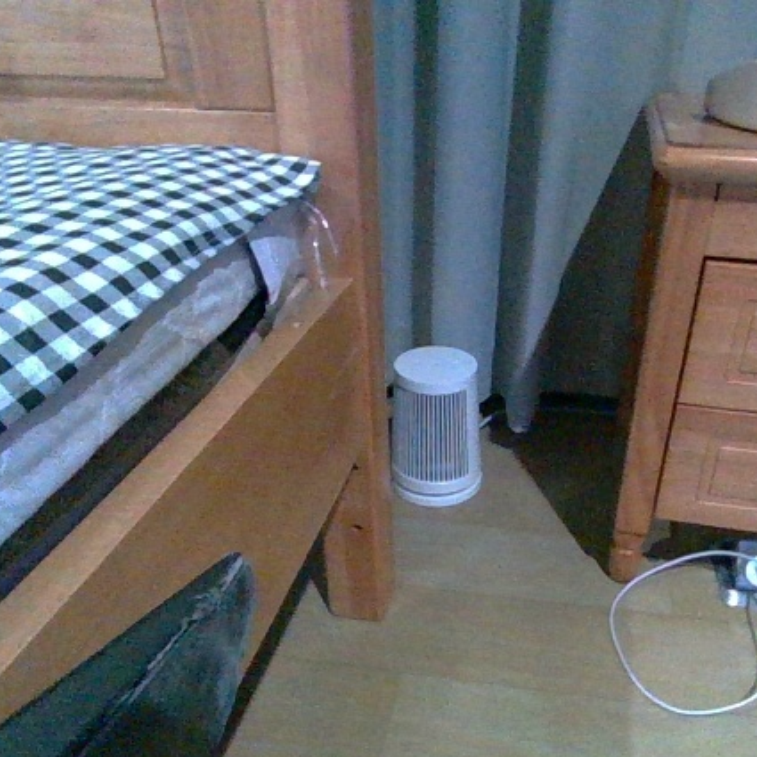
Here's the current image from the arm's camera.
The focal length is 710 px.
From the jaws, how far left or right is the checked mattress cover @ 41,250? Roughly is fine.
Roughly 19 centimeters left.
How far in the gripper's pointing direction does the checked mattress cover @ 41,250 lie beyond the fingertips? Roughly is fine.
22 centimeters along the approach axis.
